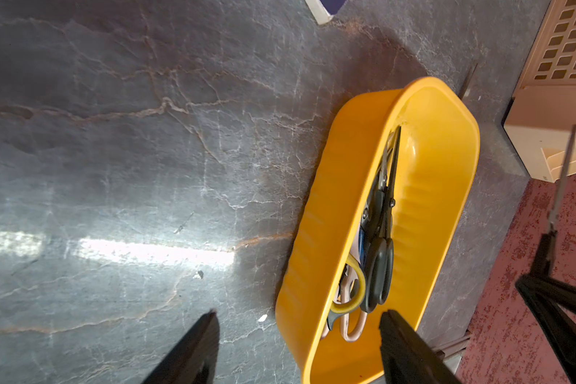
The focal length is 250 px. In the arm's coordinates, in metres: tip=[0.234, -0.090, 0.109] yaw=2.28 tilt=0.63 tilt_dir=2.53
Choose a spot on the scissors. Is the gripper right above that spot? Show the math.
Scissors: at (376, 223)
Spot straight below the gripper: (217, 222)
Error right in the image ≈ 0.145 m
Error up in the image ≈ -0.034 m
Image right, in the arm's axes = (cos(yaw), sin(yaw)) = (cos(2.28), sin(2.28)) = (-0.651, 0.759)
Image up, in the arm's axes = (-sin(yaw), cos(yaw)) = (-0.759, -0.651)
Move = error right * image right + error up * image up = 0.145 * (-0.651, 0.759) + (-0.034) * (-0.759, -0.651) = (-0.069, 0.132) m
Goal = tip + move = (0.234, -0.090) + (-0.069, 0.132) = (0.165, 0.042) m
Distance to move = sqrt((-0.069)^2 + 0.132^2) = 0.149 m
Lined up (within 0.02 m)? 0.149 >= 0.02, so no
